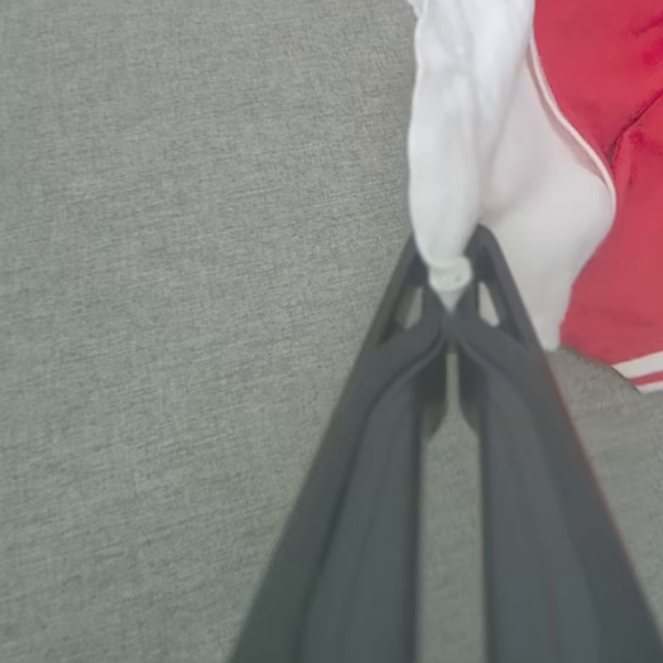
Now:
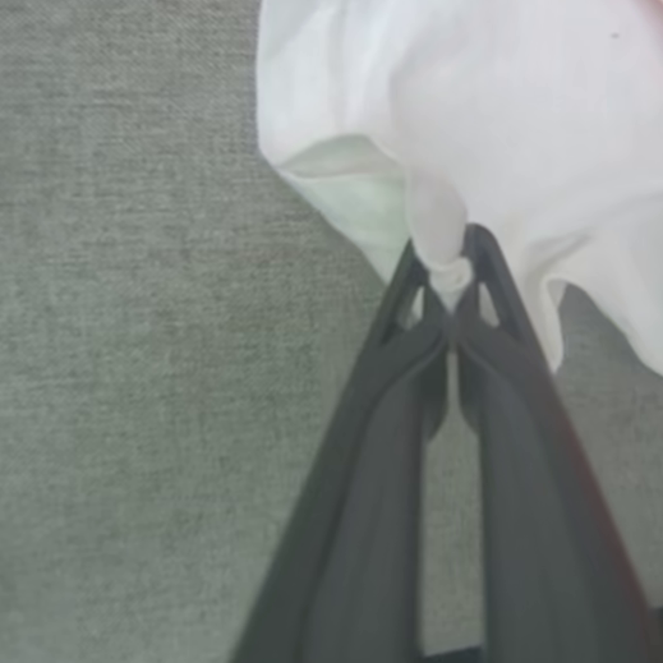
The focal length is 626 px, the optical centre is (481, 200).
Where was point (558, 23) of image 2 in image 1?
hidden
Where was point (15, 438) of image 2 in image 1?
out of view
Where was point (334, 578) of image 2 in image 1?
on the gripper
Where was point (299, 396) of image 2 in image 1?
out of view
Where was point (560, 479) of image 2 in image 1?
on the gripper
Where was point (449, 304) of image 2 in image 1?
on the gripper
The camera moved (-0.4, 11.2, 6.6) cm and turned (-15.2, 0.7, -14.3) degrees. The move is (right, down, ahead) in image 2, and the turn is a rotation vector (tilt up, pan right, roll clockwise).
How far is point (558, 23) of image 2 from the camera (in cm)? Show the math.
In image 1: hidden, so can't triangulate
Estimated depth ≈ 13.7 cm
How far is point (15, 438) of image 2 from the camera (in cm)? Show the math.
In image 1: out of view, so can't triangulate
Estimated depth ≈ 11.3 cm
